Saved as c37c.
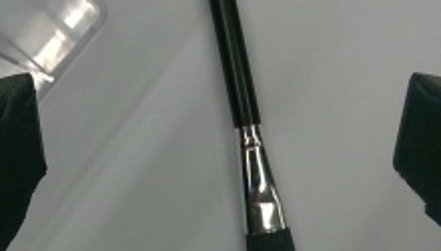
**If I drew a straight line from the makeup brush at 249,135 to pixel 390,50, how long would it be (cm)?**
7.6

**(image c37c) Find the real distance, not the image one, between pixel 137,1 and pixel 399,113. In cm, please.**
13.1

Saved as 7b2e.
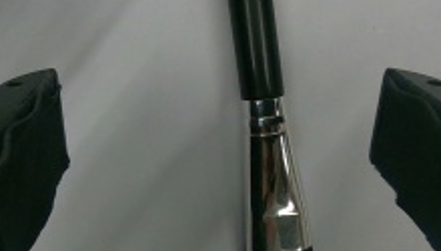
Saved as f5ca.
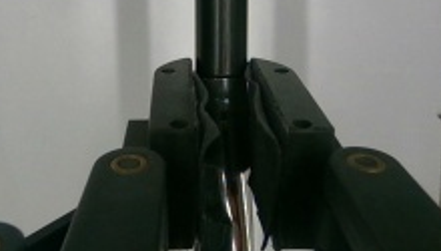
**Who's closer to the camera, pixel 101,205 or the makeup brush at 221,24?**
pixel 101,205

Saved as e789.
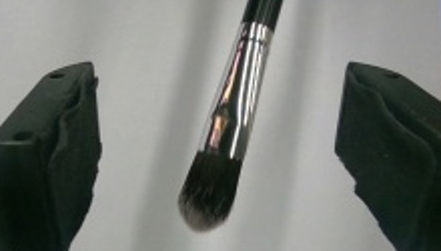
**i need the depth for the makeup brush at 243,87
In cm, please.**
13.5

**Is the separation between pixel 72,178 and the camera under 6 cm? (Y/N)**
N

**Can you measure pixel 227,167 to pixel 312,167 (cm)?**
9.4

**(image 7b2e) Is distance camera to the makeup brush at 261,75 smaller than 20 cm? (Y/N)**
Y

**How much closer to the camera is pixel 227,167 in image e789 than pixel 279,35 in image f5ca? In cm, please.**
5.4

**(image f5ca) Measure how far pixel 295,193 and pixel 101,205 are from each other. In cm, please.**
3.6

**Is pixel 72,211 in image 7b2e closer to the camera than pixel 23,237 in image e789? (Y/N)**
N

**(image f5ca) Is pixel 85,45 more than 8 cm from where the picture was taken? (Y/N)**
Y

